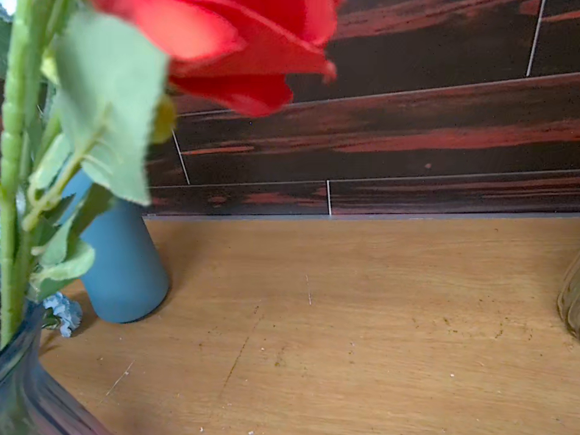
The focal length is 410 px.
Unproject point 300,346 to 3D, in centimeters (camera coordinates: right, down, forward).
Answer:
(0.9, 12.6, 42.0)

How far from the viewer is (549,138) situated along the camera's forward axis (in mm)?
529

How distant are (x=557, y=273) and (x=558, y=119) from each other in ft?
0.54

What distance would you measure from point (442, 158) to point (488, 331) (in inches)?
8.89

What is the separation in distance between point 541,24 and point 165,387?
517 millimetres

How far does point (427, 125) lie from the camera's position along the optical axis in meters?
0.55

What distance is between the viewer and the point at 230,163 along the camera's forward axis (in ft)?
2.06

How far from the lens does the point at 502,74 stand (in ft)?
1.65

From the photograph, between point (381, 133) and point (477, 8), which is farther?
point (381, 133)

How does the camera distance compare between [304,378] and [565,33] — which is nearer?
[304,378]

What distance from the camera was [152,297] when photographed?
47.6 centimetres

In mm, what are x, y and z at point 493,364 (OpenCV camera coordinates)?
(180, 125, 383)

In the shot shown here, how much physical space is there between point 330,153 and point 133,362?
1.187ft

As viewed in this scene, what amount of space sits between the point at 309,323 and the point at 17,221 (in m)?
0.34

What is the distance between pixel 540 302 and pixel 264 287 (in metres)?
0.29

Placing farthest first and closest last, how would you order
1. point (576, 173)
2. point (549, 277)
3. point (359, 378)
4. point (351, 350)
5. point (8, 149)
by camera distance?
point (576, 173)
point (549, 277)
point (351, 350)
point (359, 378)
point (8, 149)

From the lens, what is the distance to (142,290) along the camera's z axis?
1.531 ft

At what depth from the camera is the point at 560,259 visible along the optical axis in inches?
19.19

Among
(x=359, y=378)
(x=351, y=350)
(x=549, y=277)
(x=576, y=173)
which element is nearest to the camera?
(x=359, y=378)

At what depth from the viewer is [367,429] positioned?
13.41 inches

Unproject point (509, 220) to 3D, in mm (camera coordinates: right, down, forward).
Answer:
(268, 7, 553)

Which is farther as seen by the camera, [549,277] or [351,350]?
[549,277]

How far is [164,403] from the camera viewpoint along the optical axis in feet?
1.23
